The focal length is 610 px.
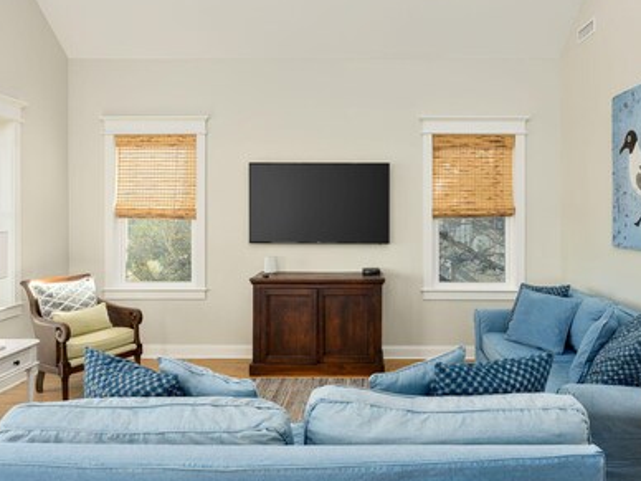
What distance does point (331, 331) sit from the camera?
5.42 metres

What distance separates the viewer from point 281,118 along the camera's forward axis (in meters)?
6.01

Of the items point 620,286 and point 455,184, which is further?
point 455,184

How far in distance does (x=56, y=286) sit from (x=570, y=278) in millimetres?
4527

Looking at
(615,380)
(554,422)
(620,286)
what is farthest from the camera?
(620,286)

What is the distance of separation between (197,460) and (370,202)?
451cm

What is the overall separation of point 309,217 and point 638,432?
12.3 feet

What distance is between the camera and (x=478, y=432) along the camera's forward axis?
1.67m

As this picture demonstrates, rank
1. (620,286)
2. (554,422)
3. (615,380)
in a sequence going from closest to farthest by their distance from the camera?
(554,422) < (615,380) < (620,286)

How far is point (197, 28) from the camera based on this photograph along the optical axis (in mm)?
5783

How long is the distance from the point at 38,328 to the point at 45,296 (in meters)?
0.31

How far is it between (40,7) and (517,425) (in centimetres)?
563

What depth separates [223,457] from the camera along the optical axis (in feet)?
5.05

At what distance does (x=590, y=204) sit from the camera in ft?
16.8

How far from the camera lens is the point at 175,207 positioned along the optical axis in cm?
606

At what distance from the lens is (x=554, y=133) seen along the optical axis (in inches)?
232

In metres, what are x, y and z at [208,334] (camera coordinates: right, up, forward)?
(-1.11, -0.94, 6.07)

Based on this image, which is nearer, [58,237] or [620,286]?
[620,286]

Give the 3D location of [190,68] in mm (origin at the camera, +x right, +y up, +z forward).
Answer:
(-1246, 1650, 6060)

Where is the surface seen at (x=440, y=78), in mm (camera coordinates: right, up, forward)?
(1159, 1551, 5937)

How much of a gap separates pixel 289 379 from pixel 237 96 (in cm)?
276

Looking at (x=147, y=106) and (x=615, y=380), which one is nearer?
(x=615, y=380)

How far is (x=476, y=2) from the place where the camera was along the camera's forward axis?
5.45 metres
